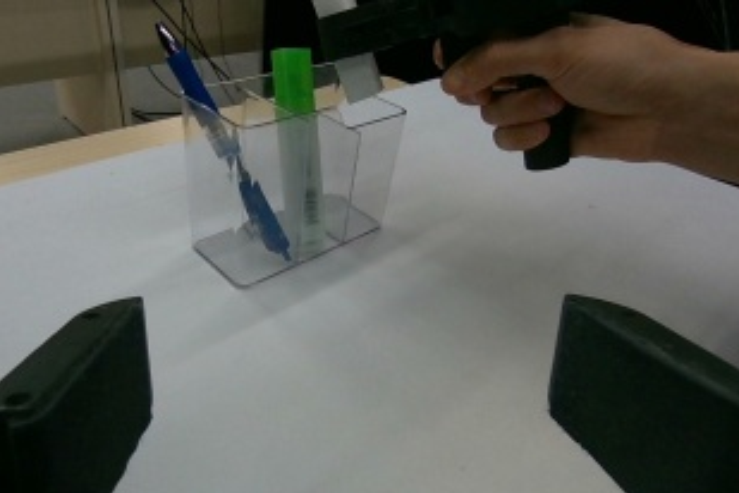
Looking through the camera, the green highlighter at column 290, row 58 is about 299 mm away.
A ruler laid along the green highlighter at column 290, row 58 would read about 124 mm.
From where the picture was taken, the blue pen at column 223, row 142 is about 263 mm away.
